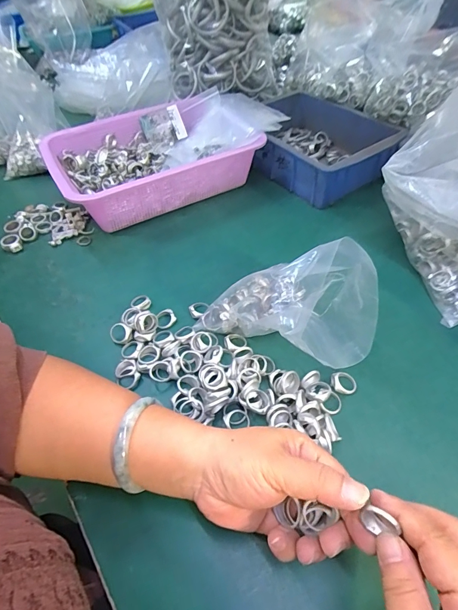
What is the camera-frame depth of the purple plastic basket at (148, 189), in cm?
55.7
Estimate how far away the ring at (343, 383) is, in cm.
33.6
